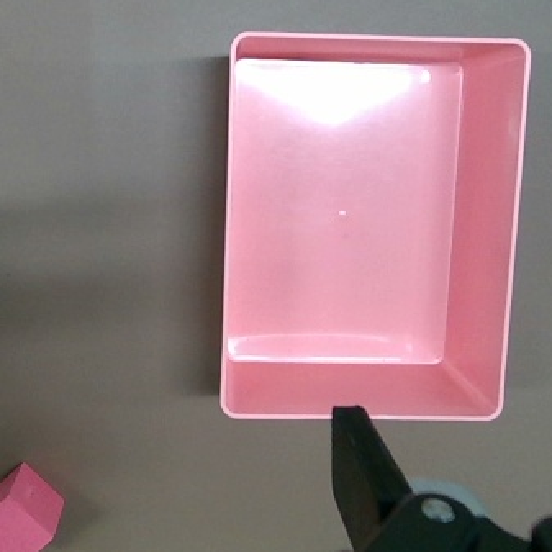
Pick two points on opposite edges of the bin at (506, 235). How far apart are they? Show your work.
Actual size ≈ 25.8 cm
Edges: (226, 225), (517, 232)
Apparent size = √((517 − 226)² + (232 − 225)²) = 291 px
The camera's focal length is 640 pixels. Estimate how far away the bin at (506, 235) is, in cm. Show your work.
Depth = focal length × actual size / apparent size = 640 × 25.8 / 291 = 56.7 cm
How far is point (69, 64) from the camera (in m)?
0.60
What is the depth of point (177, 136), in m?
0.61
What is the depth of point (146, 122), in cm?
61.1
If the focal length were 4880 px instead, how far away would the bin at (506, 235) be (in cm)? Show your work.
Depth = focal length × actual size / apparent size = 4880 × 25.8 / 291 = 432.7 cm
